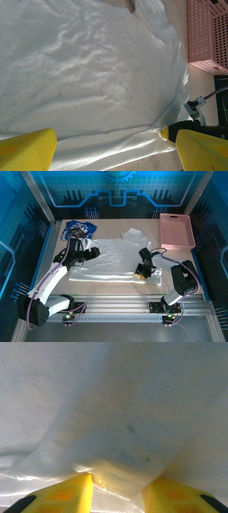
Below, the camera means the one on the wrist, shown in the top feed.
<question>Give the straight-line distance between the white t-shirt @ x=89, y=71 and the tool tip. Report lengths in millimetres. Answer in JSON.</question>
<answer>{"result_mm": 215}</answer>
